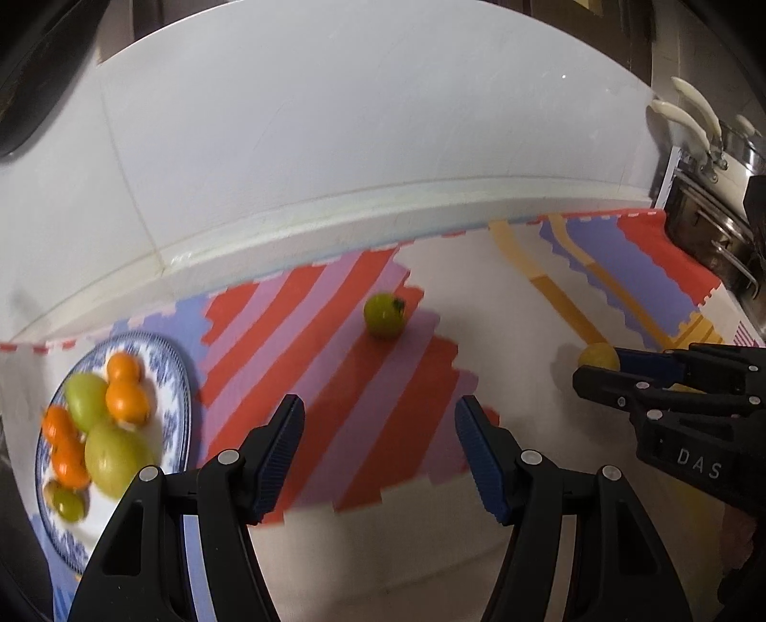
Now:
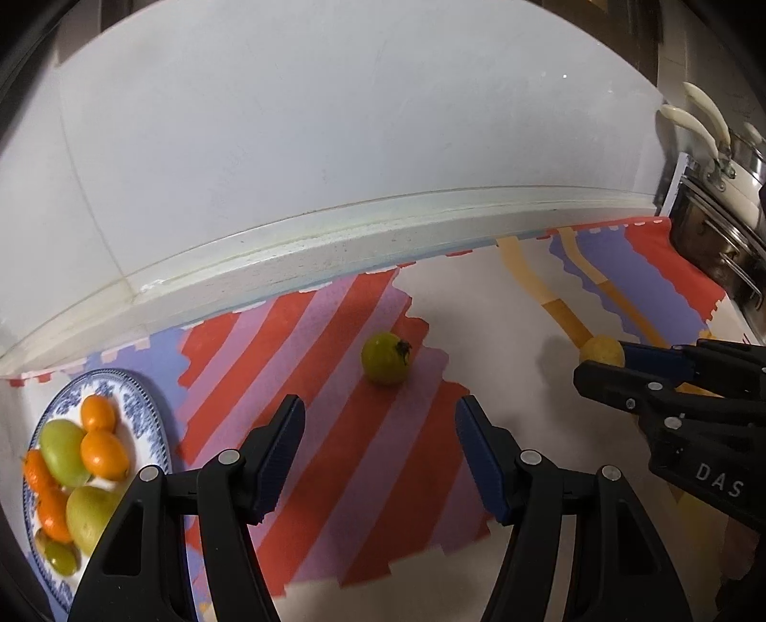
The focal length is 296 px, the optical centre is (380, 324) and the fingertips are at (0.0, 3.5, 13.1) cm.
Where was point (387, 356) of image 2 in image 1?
[385, 312]
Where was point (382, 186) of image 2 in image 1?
[385, 175]
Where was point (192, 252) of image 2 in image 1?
[219, 229]
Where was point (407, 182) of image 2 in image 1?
[408, 171]
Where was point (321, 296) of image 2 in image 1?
[331, 269]
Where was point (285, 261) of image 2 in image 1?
[300, 237]
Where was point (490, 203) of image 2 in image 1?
[484, 190]
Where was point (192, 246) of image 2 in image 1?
[218, 224]
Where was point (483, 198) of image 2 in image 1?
[478, 187]
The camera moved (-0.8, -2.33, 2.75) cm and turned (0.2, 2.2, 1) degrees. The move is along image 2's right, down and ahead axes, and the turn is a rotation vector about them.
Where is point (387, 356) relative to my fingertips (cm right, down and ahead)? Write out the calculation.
Same point in image 1: (385, 312)
Lens distortion: small
Corrected for the turn = (385, 312) rotated by (-0.2, -2.2, -1) degrees = (373, 313)
Disparity in y = 313 − 356 = -43 px
Pixels from centre = 313 − 324 = -11 px
Depth = (focal length × move down − pixels from centre × move ahead) / disparity = (296 × (-2.33) − (-11) × 2.75) / (-43) = (-689.68 − (-30.25)) / (-43) = -659.43 / (-43) = 15.3 cm
Right of the camera = (x − centre x) × depth / focal length = (387 − 380) × 15.3 / 296 = 0.4 cm
Down from the camera = (y − centre y) × depth / focal length = (356 − 324) × 15.3 / 296 = 1.7 cm
From the fingertips = (right, down, depth) − fingertips = (0.4, 1.7, 15.3) − (0.0, 3.5, 13.1) = (0.4, -1.8, 2.2) cm
Would the fingertips close on that exact spot? no
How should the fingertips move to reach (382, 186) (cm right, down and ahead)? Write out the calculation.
Same point in image 1: (385, 175)
Lens distortion: small
Corrected for the turn = (385, 175) rotated by (-0.2, -2.2, -1) degrees = (371, 176)
Disparity in x = 371 − 382 = -11 px
Pixels from centre = 371 − 380 = -9 px
Depth = (focal length × move right − pixels from centre × move ahead) / disparity = (296 × (-0.8) − (-9) × 2.75) / (-11) = (-236.8 − (-24.75)) / (-11) = -212.05 / (-11) = 19.3 cm
Right of the camera ≈ 0.1 cm
Down from the camera ≈ -9.8 cm
From the fingertips = (right, down, depth) − fingertips = (0.1, -9.8, 19.3) − (0.0, 3.5, 13.1) = (0.1, -13.3, 6.2) cm
Would the fingertips close on that exact spot? no
